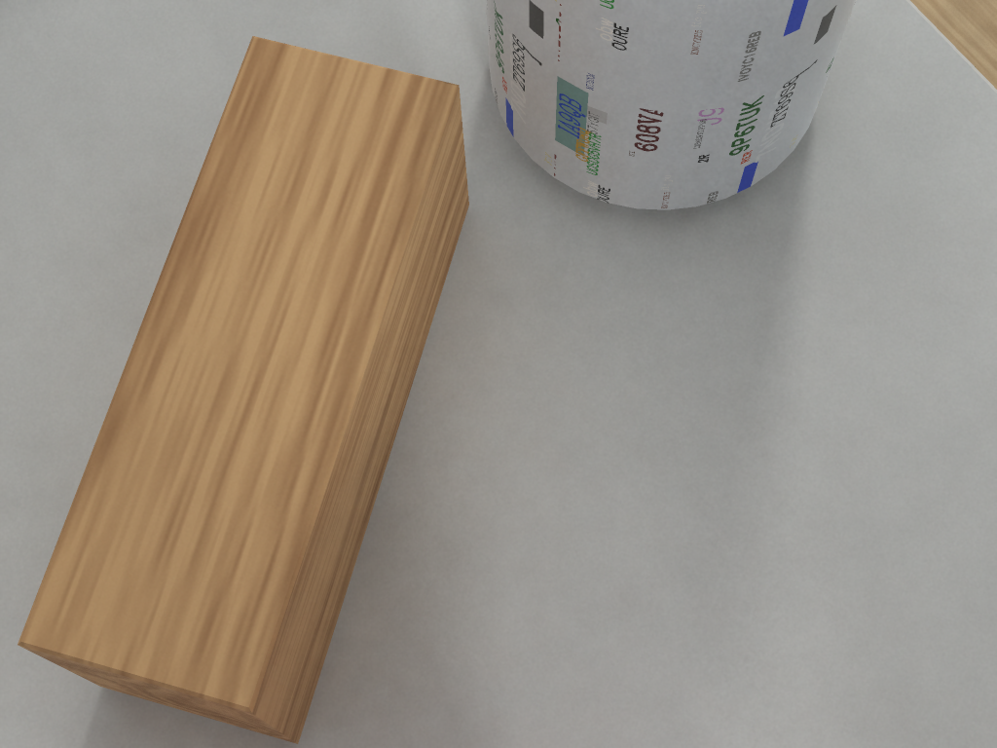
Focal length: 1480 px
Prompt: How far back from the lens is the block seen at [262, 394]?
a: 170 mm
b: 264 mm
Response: b

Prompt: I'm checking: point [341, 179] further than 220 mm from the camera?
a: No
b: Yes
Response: b

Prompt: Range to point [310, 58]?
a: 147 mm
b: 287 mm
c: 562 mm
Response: b

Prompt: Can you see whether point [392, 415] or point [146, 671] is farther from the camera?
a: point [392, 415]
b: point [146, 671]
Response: a

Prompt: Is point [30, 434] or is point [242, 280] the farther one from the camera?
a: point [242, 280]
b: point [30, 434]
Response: b

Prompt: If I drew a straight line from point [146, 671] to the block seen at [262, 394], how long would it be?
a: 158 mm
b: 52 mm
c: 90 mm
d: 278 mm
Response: b

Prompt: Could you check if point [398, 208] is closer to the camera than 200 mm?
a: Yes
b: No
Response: b

